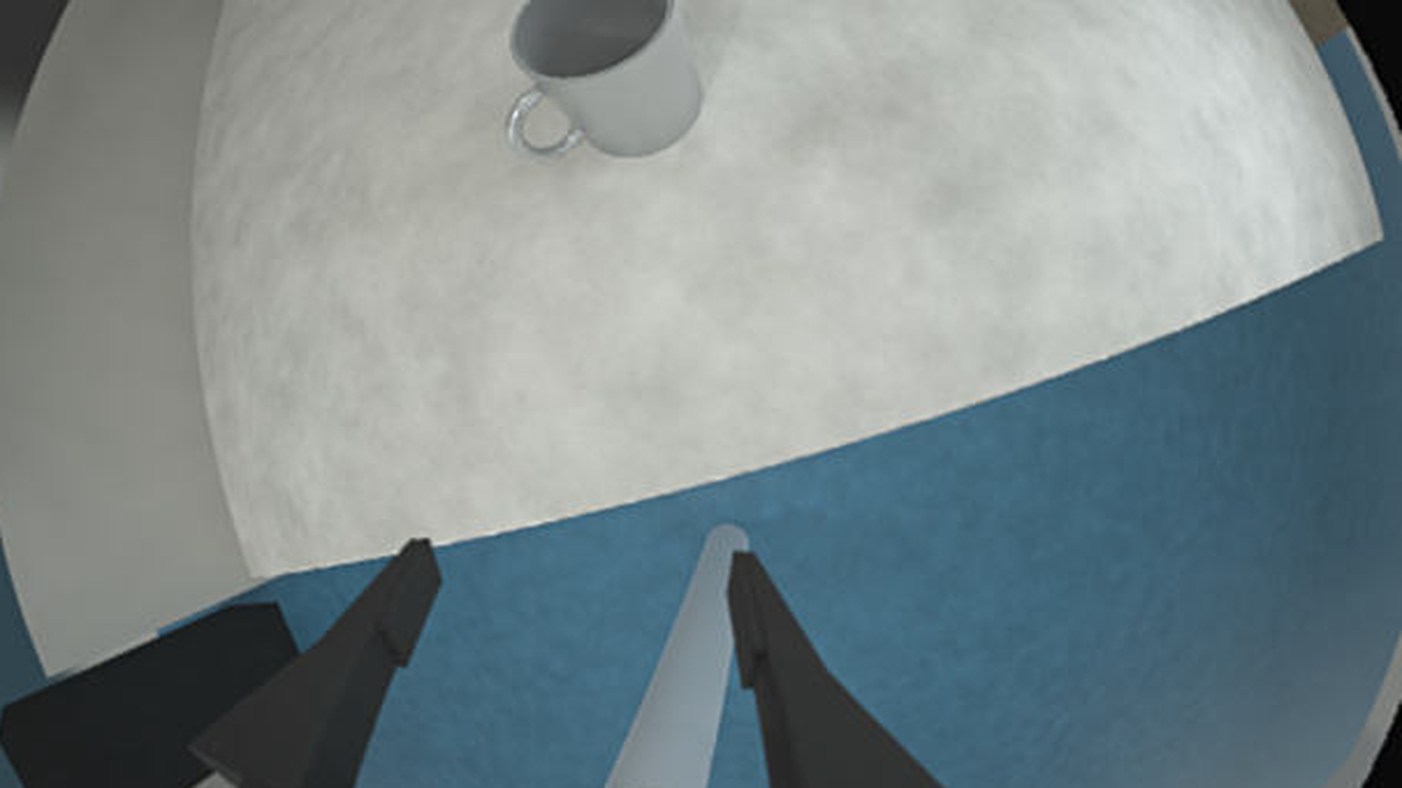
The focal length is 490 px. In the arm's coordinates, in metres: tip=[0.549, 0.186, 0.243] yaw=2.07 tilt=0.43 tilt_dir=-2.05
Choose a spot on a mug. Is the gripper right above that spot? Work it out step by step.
Mug: pixel (617, 98)
Spot straight below the gripper: (701, 438)
Error right in the image ≈ -0.037 m
Error up in the image ≈ 0.183 m
Image right, in the arm's axes = (cos(yaw), sin(yaw)) = (cos(2.07), sin(2.07)) = (-0.479, 0.878)
Image up, in the arm's axes = (-sin(yaw), cos(yaw)) = (-0.878, -0.479)
Move = error right * image right + error up * image up = -0.037 * (-0.479, 0.878) + 0.183 * (-0.878, -0.479) = (-0.143, -0.120) m
Goal = tip + move = (0.549, 0.186) + (-0.143, -0.120) = (0.406, 0.066) m
Length of the move = sqrt((-0.143)^2 + (-0.120)^2) = 0.187 m
Lined up (within 0.02 m)? 0.187 >= 0.02, so no
